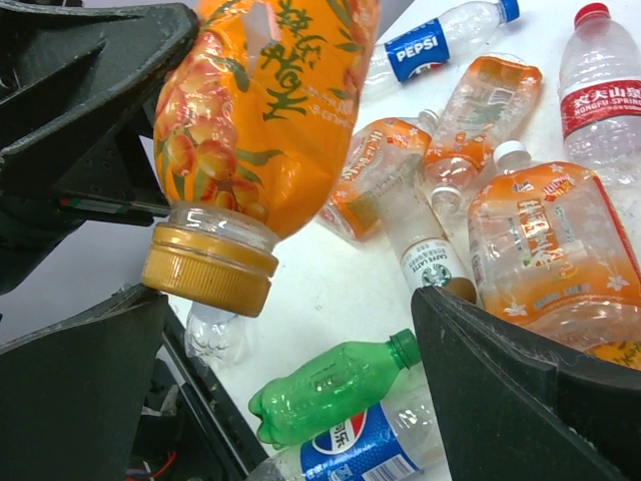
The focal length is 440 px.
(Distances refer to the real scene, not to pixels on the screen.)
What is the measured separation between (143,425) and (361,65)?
16.55 inches

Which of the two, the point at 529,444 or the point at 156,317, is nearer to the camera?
the point at 529,444

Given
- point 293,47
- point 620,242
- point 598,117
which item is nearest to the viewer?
point 293,47

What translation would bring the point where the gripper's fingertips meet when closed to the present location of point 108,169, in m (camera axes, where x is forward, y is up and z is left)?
(0.032, 0.048, 0.079)

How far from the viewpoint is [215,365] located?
508 millimetres

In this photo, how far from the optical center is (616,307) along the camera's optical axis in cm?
28.7

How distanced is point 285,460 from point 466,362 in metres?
0.287

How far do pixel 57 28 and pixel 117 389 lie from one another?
127 mm

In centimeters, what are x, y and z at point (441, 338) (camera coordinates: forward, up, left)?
(12.6, -2.8, -3.4)

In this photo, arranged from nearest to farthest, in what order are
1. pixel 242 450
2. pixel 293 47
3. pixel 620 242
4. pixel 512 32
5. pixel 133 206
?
pixel 293 47 → pixel 133 206 → pixel 620 242 → pixel 242 450 → pixel 512 32

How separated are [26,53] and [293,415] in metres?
0.320

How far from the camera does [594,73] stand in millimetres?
419

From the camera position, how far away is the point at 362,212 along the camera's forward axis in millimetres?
475

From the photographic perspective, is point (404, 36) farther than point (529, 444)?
Yes

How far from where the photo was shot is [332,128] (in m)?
0.131

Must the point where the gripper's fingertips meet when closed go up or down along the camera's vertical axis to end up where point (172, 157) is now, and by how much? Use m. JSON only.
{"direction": "up", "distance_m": 0.041}

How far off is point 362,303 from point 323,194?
340 millimetres

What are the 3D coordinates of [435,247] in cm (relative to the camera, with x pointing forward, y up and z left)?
(39.9, -0.6, -10.3)

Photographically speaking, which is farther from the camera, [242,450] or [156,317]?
[242,450]

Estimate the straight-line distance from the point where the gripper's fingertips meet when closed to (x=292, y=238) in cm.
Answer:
42.1

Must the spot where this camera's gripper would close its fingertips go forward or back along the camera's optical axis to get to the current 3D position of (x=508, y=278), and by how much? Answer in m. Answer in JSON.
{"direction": "forward", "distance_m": 0.188}

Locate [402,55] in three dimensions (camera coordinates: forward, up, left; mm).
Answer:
(595, 251, -111)

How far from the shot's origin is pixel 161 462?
45.5cm

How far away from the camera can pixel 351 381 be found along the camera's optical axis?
14.31 inches

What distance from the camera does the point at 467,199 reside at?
438mm

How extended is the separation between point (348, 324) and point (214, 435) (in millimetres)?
185

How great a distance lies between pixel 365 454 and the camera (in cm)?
31.8
